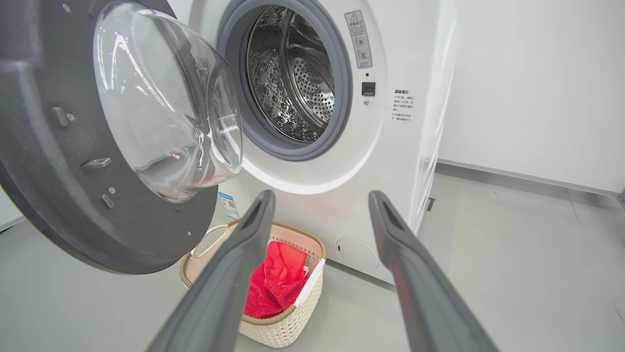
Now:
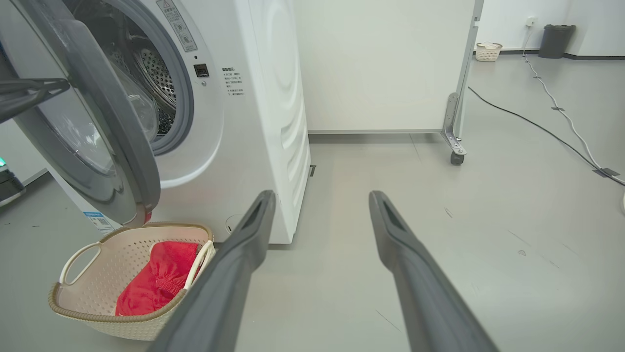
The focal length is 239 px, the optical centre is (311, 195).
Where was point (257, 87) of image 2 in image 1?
[427, 114]
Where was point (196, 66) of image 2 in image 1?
[364, 84]
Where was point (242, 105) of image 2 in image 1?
[403, 131]
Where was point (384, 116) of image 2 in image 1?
[539, 160]
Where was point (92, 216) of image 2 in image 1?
[224, 197]
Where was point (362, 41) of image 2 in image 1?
[534, 69]
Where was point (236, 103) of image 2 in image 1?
[396, 128]
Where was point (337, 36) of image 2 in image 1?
[502, 61]
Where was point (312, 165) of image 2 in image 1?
[431, 198]
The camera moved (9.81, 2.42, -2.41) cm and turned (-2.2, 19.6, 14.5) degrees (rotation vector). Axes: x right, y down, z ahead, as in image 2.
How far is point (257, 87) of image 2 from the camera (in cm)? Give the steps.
Match in image 1: (427, 114)
Lens distortion: small
Corrected for the turn = (427, 114) rotated by (2.2, -19.6, -14.5) degrees = (316, 96)
Shift in x = 316 - 257 = 59 px
Pixels from centre = 316 - 311 = 5 px
Depth = (focal length * move right - pixels from centre * move ahead) / shift = (239 * 9.81 - 5 * (-2.41)) / 59 = (2344.59 - (-12.05)) / 59 = 2356.64 / 59 = 39.9 cm
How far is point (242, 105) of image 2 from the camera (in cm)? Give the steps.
Match in image 1: (403, 131)
Lens distortion: small
Corrected for the turn = (403, 131) rotated by (2.2, -19.6, -14.5) degrees = (300, 115)
Shift in x = 300 - 242 = 58 px
Pixels from centre = 300 - 311 = -11 px
Depth = (focal length * move right - pixels from centre * move ahead) / shift = (239 * 9.81 - (-11) * (-2.41)) / 58 = (2344.59 - 26.51) / 58 = 2318.08 / 58 = 40.0 cm
